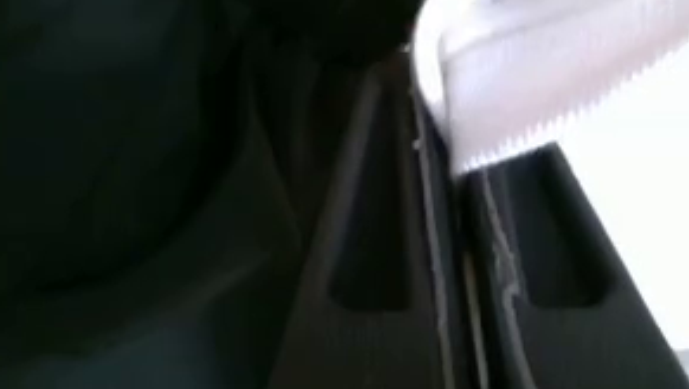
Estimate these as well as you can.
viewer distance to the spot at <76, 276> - 22.0 cm
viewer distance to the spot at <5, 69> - 19.2 cm
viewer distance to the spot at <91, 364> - 23.4 cm
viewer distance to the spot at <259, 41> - 23.5 cm
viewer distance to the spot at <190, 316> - 24.1 cm
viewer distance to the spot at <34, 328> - 22.2 cm
